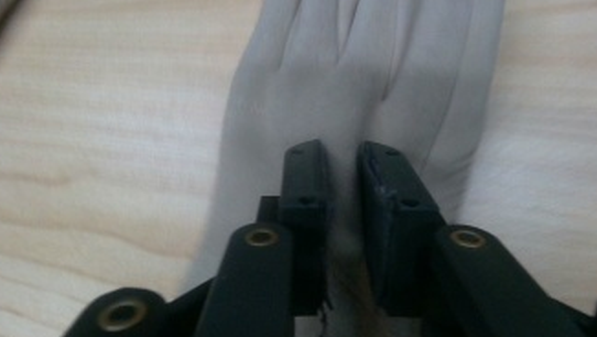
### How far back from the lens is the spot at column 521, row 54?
13.2 centimetres

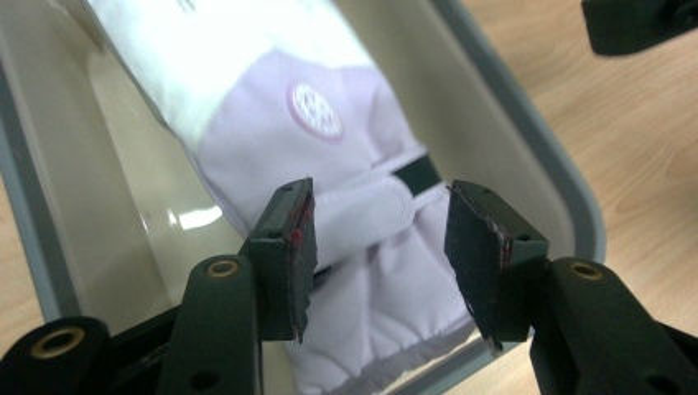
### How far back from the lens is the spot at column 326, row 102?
15.0 centimetres

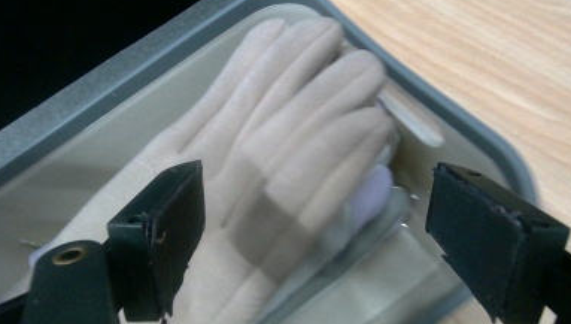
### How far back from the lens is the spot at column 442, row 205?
9.2 centimetres

